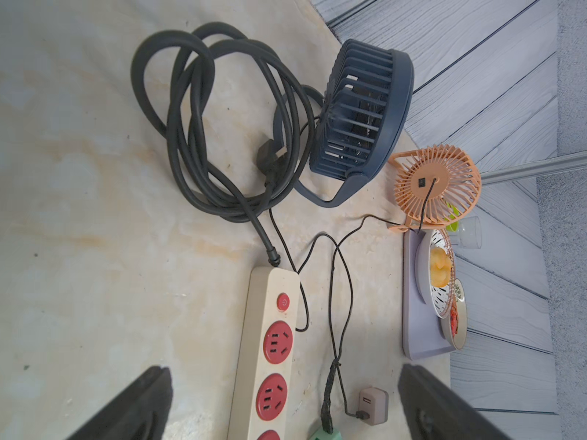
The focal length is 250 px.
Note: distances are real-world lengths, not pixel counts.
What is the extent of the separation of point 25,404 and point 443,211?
511 millimetres

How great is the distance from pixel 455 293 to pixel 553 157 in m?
0.418

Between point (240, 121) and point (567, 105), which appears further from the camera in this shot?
point (567, 105)

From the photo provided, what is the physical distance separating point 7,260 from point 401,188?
0.488 m

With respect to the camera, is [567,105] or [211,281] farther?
[567,105]

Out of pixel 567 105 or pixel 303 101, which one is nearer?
pixel 303 101

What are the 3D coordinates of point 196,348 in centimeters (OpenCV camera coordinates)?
(-8.3, 10.2, 19.9)

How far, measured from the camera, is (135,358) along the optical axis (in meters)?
0.167

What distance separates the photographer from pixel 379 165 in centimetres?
23.6

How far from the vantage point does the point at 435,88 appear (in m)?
0.507

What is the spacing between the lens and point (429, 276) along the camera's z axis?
1.659 ft

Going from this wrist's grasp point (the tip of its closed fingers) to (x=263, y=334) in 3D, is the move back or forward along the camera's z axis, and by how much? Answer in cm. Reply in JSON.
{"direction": "forward", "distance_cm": 12.6}

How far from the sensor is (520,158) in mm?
714

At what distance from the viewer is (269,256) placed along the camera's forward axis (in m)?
0.248

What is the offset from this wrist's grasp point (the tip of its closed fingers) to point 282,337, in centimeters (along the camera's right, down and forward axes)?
(-0.5, 5.1, 14.0)

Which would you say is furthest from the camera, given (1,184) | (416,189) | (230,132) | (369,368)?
(416,189)

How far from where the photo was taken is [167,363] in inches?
7.14

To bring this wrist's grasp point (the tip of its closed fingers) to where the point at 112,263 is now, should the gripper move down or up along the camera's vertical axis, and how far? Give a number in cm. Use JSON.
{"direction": "up", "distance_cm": 2.6}

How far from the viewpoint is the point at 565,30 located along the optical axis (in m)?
0.408

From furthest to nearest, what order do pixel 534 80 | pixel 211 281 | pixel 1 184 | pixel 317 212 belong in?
pixel 534 80 > pixel 317 212 > pixel 211 281 > pixel 1 184

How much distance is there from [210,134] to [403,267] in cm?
45.6

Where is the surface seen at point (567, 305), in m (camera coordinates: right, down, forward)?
(0.663, 0.194, 0.635)

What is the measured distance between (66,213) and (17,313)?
5.8cm

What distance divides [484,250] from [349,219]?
0.602 m

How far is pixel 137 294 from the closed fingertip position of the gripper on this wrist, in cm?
13.5

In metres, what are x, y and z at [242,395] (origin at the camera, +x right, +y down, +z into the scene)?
(-0.046, 0.147, 0.211)

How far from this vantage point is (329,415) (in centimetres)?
29.7
